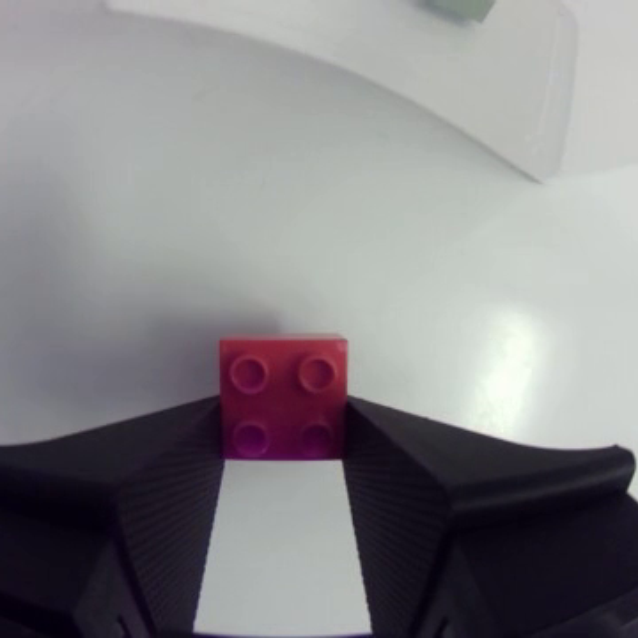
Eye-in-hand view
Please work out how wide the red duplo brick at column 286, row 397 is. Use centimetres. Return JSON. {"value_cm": 3.1}
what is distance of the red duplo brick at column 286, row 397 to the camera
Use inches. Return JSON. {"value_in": 3.8}
